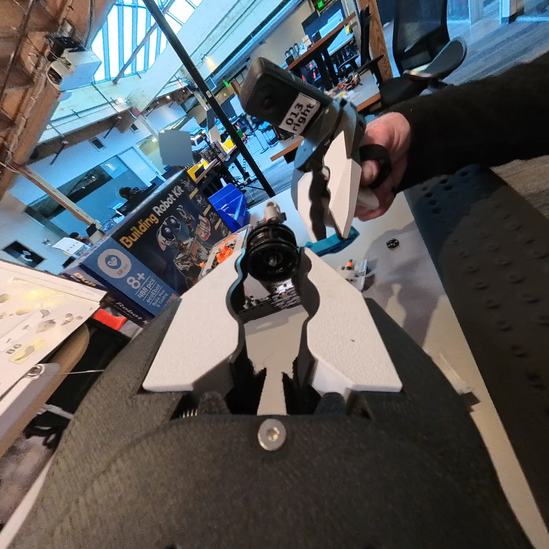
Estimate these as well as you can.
**Question:** Work out how far the black wheel assembly at (272, 258) is from the kit box at (154, 246). Measure in m.
**Answer:** 0.357

**Question:** Could you estimate how far the kit box at (154, 246) is from the camera (m)?
**Answer:** 0.412

**Question:** How far does the camera sit from the black wheel assembly at (272, 258) (m)?
**Answer:** 0.128

**Question:** Ranking the point at (385, 99) and the point at (211, 220) by distance from the camera, which comes out farther?
**Answer:** point at (385, 99)

**Question:** If you measured straight from the point at (546, 63) to the point at (385, 99) with a ruler, what would you get (m)?
**Answer:** 1.773

**Question:** Distance of the point at (547, 420) relative to the point at (334, 372) (m)?
**Answer:** 0.178

